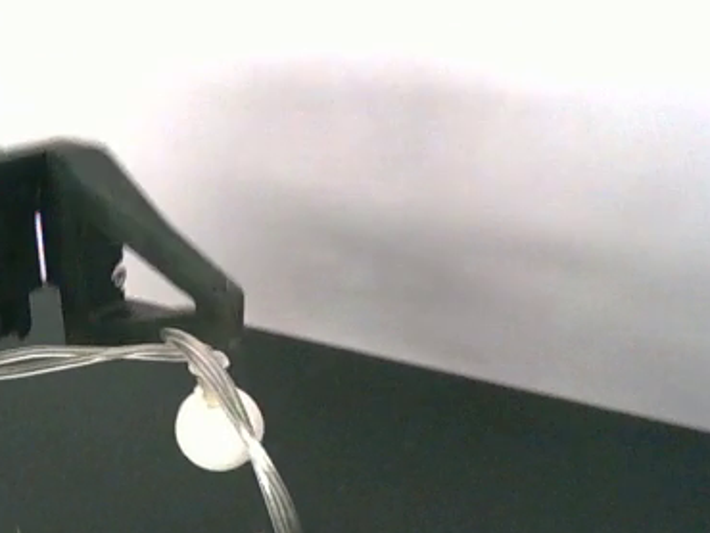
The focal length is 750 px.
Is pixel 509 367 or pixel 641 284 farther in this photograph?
pixel 509 367

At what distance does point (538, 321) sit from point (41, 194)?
0.322 metres

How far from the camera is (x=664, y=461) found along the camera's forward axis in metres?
0.442

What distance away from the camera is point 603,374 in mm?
467

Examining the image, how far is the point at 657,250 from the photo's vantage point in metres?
0.404

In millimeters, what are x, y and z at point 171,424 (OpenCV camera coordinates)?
(-134, 115, 532)

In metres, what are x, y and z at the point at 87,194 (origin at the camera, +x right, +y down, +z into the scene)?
(-0.078, -0.021, 0.216)

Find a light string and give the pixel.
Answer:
(217, 434)

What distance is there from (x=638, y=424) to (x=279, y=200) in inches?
10.48

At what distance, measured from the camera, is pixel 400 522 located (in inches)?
17.15

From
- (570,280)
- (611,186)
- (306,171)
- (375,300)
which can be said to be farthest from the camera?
(375,300)

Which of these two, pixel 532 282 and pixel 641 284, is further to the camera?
pixel 532 282

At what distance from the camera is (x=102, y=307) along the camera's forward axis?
0.236m

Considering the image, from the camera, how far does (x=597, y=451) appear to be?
0.455 metres

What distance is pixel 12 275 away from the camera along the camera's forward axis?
22.5 cm

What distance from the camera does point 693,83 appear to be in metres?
0.351

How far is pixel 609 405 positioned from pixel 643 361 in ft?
0.149

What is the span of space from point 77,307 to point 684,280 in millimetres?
311
